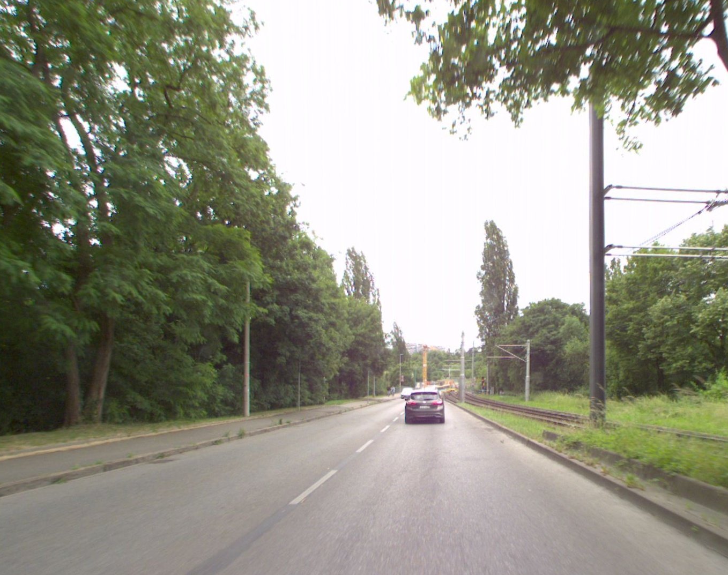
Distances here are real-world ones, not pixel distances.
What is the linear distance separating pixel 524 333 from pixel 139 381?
169 ft

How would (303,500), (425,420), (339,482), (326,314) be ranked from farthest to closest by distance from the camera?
(326,314) → (425,420) → (339,482) → (303,500)

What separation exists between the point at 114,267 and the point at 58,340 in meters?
2.40

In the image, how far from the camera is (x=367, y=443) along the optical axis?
14869 millimetres

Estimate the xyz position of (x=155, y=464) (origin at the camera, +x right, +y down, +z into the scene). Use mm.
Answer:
(-4501, 3847, 11548)

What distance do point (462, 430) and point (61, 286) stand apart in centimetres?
1292

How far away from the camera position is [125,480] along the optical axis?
9.53 metres

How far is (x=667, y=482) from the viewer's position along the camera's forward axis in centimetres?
606

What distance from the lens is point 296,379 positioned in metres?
35.4

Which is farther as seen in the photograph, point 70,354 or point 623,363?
point 623,363

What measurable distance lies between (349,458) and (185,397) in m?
14.7

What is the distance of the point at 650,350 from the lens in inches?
1422

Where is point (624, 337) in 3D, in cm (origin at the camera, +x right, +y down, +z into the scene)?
(2007, 364, 3783)

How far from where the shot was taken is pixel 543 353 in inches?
2292

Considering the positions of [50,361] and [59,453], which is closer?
[59,453]

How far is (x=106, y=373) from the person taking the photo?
59.4 feet

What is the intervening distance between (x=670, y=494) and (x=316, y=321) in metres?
21.1

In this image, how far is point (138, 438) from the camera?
1574 centimetres

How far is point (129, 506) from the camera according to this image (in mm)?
7249

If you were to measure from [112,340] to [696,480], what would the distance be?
59.5ft

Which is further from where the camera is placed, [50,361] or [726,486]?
[50,361]

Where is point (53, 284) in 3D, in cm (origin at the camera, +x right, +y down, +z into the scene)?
(-690, 6, 1299)

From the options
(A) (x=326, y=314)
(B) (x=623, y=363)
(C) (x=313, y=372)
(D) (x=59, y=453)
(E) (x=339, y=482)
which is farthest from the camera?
(B) (x=623, y=363)
